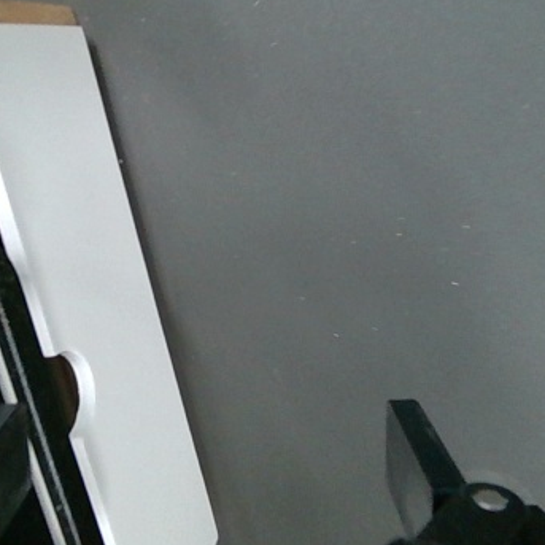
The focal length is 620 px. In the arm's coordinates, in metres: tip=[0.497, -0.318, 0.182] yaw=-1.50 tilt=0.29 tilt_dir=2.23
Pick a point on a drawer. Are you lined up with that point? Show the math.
Drawer: pixel (77, 299)
Going straight down, the gripper lands at: (312, 236)
Offset right in the image ≈ -0.092 m
Offset up in the image ≈ -0.006 m
Image right, in the arm's axes = (cos(yaw), sin(yaw)) = (cos(-1.50), sin(-1.50)) = (0.071, -0.997)
Image up, in the arm's axes = (-sin(yaw), cos(yaw)) = (0.997, 0.071)
Move = offset right × image right + offset up × image up = -0.092 × (0.071, -0.997) + (-0.006) × (0.997, 0.071) = (-0.013, 0.091) m
Target = tip + move = (0.497, -0.318) + (-0.013, 0.091) = (0.484, -0.227) m
Distance to move = √((-0.013)² + 0.091²) = 0.092 m
Lined up (within 0.02 m)? 0.092 ≥ 0.02, so no
